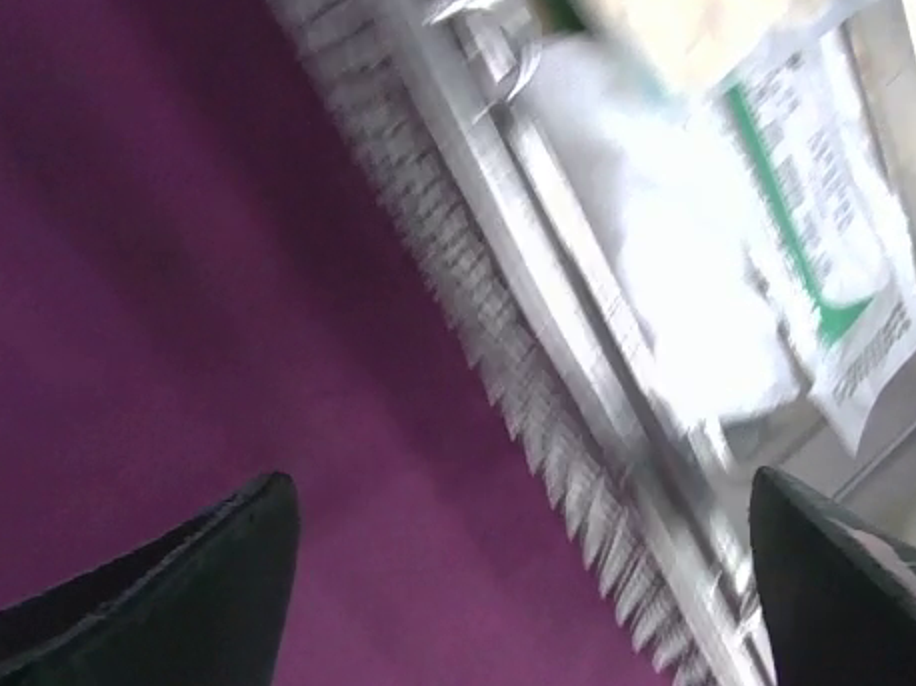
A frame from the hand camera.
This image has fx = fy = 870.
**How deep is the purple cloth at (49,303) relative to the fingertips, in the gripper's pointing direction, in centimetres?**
3

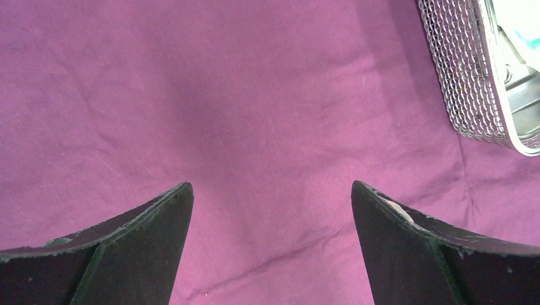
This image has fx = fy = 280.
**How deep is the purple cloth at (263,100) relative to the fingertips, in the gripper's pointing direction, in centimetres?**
11

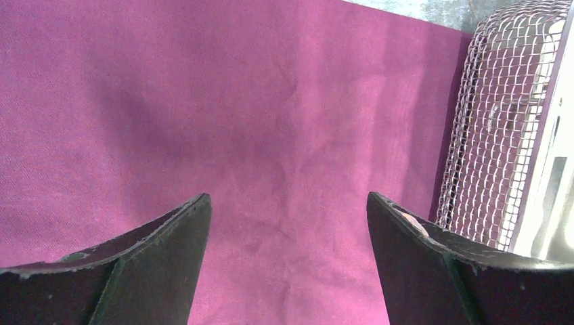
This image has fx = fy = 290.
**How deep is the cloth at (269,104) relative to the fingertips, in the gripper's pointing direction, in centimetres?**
5

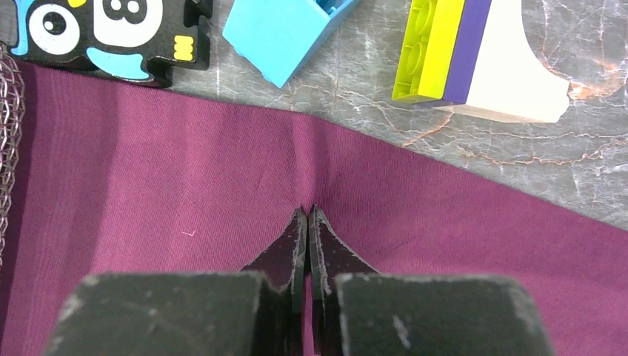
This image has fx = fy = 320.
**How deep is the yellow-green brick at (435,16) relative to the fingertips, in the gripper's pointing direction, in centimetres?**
3

